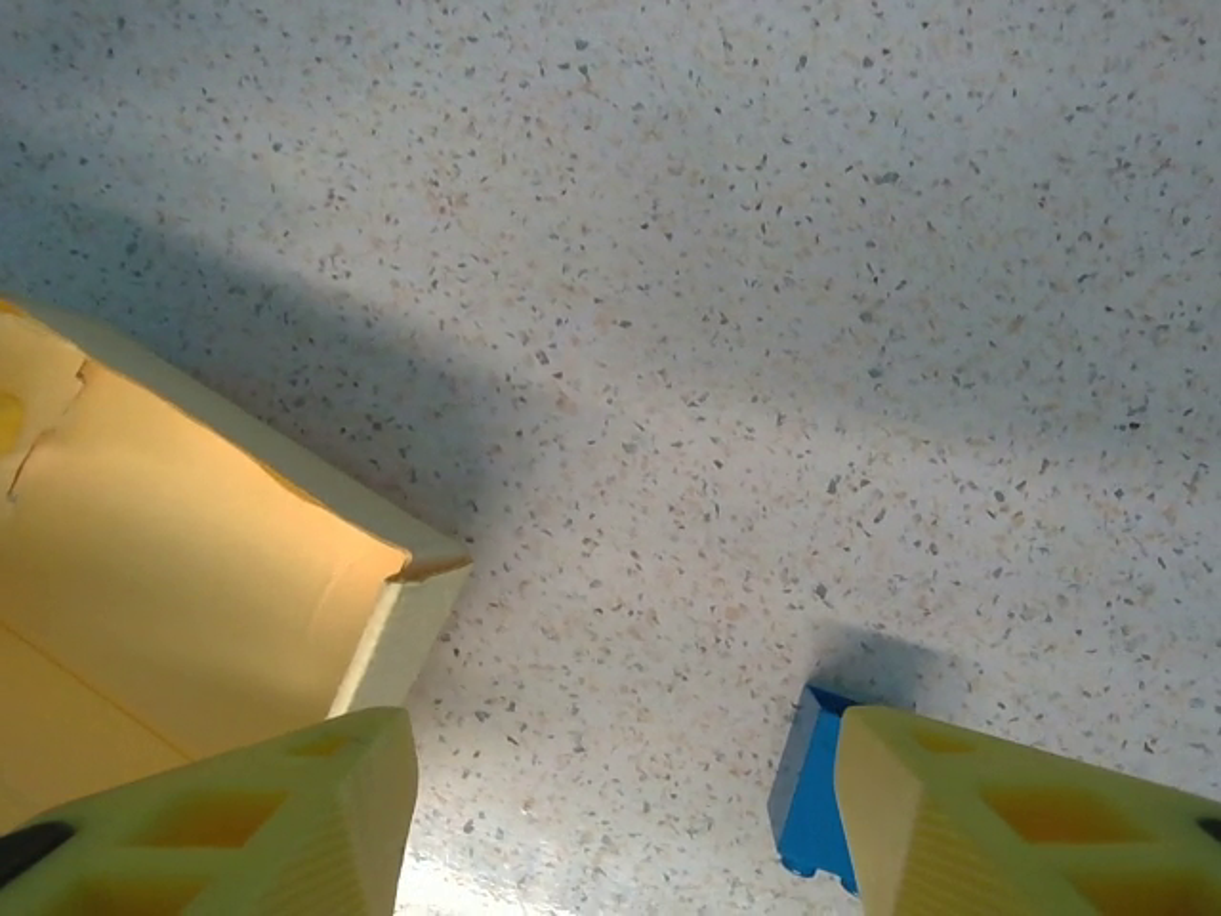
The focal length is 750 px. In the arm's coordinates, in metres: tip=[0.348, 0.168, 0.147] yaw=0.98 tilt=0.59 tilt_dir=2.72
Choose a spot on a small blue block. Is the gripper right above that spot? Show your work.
Small blue block: pixel (804, 806)
Where the gripper would land: (672, 631)
Error right in the picture ~ 0.034 m
Error up in the picture ~ -0.040 m
Picture right, in the arm's axes = (cos(yaw), sin(yaw)) = (cos(0.98), sin(0.98)) = (0.557, 0.830)
Picture up, in the arm's axes = (-sin(yaw), cos(yaw)) = (-0.830, 0.557)
Move = error right * picture right + error up * picture up = 0.034 * (0.557, 0.830) + (-0.040) * (-0.830, 0.557) = (0.052, 0.006) m
Target = tip + move = (0.348, 0.168) + (0.052, 0.006) = (0.400, 0.174) m
Distance to move = sqrt(0.052**2 + 0.006**2) = 0.052 m
Lined up (within 0.02 m)? 0.052 >= 0.02, so no
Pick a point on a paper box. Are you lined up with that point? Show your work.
Paper box: pixel (210, 592)
Where the gripper would land: (672, 631)
Error right in the picture ~ -0.148 m
Error up in the picture ~ 0.013 m
Picture right, in the arm's axes = (cos(yaw), sin(yaw)) = (cos(0.98), sin(0.98)) = (0.557, 0.830)
Picture up, in the arm's axes = (-sin(yaw), cos(yaw)) = (-0.830, 0.557)
Move = error right * picture right + error up * picture up = -0.148 * (0.557, 0.830) + 0.013 * (-0.830, 0.557) = (-0.093, -0.116) m
Target = tip + move = (0.348, 0.168) + (-0.093, -0.116) = (0.255, 0.052) m
Distance to move = sqrt((-0.093)**2 + (-0.116)**2) = 0.149 m
Lined up (within 0.02 m)? 0.149 >= 0.02, so no
